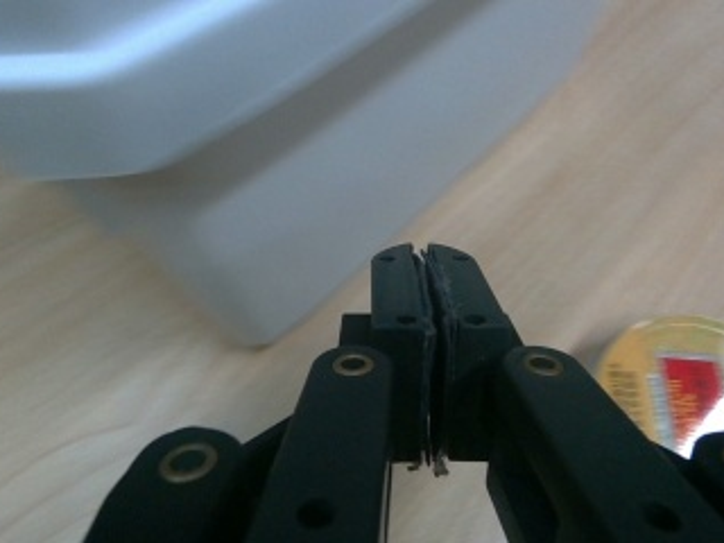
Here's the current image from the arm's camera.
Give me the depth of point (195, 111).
Looking through the camera, point (195, 111) is about 77mm away.
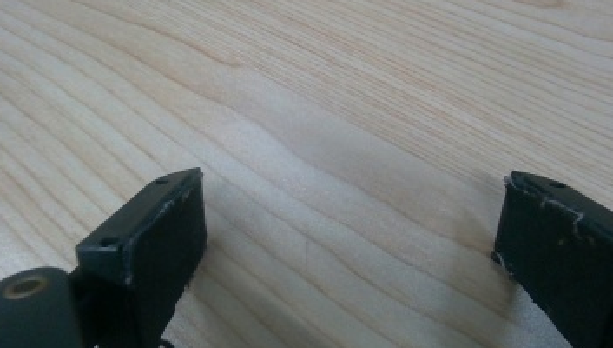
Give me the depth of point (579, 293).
Looking through the camera, point (579, 293) is about 66mm away.
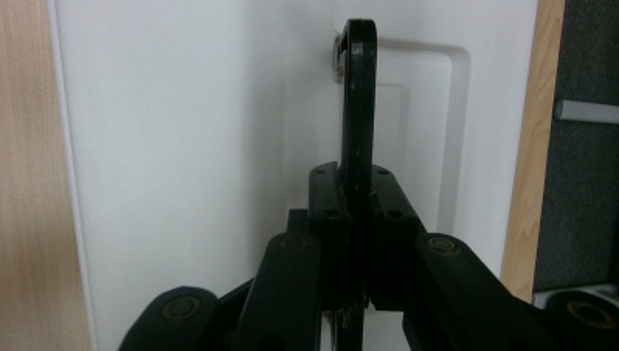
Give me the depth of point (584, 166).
Looking through the camera, point (584, 166) is about 1307mm away.
